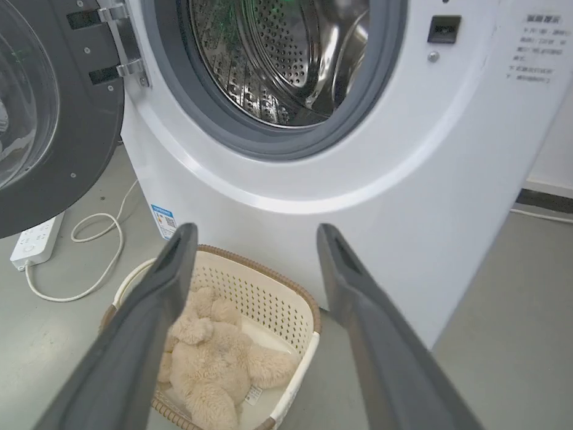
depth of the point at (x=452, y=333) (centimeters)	58
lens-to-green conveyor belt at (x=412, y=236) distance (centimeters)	Can't see any green conveyor belt.
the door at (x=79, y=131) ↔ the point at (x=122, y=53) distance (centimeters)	13
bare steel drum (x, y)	(x=281, y=52)
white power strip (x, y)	(x=35, y=242)
